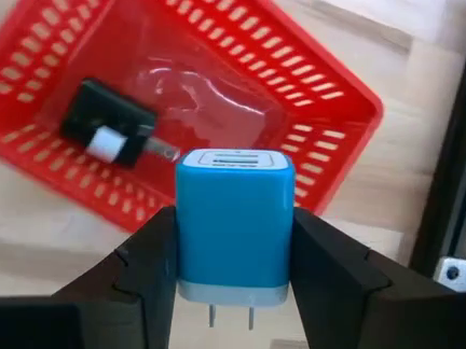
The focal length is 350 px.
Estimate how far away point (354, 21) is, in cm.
22.2
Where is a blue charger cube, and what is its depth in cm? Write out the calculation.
Pixel: (236, 222)
Opposite edges: (178, 236), (290, 236)
Size in the image = 290 − 178 = 112 px
True size ≈ 2.9 cm
Distance from the camera = focal length × true size ÷ size in the image = 350 × 2.9 ÷ 112 = 9.1 cm
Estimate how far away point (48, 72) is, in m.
0.169
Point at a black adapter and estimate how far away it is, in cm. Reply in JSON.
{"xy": [109, 125], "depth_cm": 16.3}
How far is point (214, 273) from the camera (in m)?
0.092
